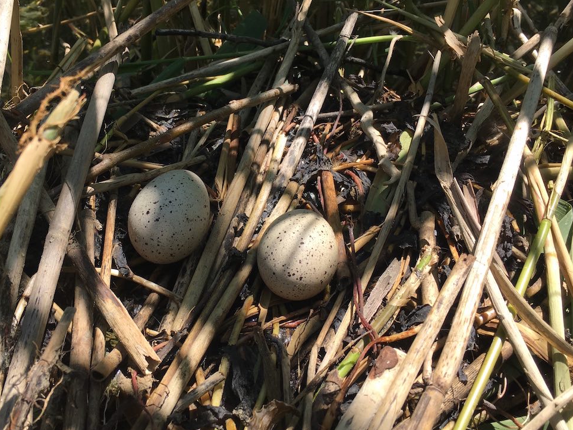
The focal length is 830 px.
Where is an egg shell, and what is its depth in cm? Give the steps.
Position in the image: (169, 217)
Edges: (147, 260), (192, 172)
Size in the image = √((192 − 147)² + (260 − 172)²) = 99 px
Real size ≈ 5.2 cm
Depth = focal length × real size ÷ size in the image = 830 × 5.2 ÷ 99 = 43.6 cm
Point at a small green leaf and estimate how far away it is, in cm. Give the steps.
Position in the image: (564, 217)
Edges: (562, 199), (566, 242)
Size in the image = √((566 − 562)² + (242 − 199)²) = 43 px
Real size ≈ 2.3 cm
Depth = focal length × real size ÷ size in the image = 830 × 2.3 ÷ 43 = 44.4 cm
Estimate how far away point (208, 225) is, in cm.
45.3
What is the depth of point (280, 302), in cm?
43.9
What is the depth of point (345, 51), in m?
0.50
